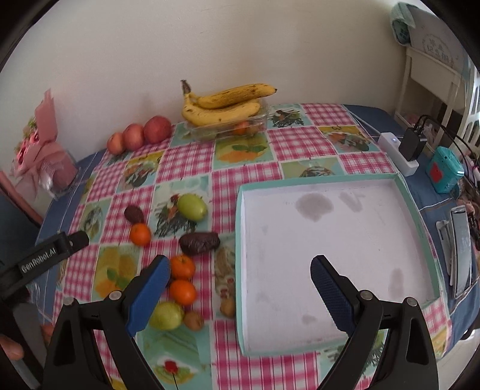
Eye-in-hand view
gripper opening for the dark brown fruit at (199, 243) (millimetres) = 31
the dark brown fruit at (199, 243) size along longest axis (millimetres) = 54
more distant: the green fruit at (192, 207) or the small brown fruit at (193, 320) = green fruit
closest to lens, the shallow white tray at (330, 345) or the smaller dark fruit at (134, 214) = shallow white tray
